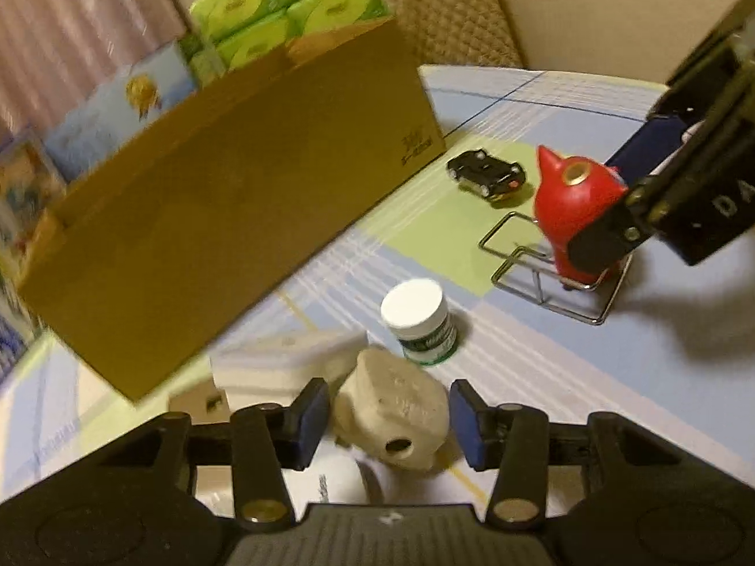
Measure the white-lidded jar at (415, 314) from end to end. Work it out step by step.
Physical span ≈ 4.2 cm
Edges: (404, 282), (433, 363)
Span in the image = √((433 − 404)² + (363 − 282)²) = 86 px
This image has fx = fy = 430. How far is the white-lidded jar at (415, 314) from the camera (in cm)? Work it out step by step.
Depth = focal length × physical span ÷ span in the image = 430 × 4.2 ÷ 86 = 21.0 cm
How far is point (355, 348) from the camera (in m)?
0.187
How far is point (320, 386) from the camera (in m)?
0.142
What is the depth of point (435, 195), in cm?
32.2
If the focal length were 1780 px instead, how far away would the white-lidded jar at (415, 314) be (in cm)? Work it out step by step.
Depth = focal length × physical span ÷ span in the image = 1780 × 4.2 ÷ 86 = 86.9 cm
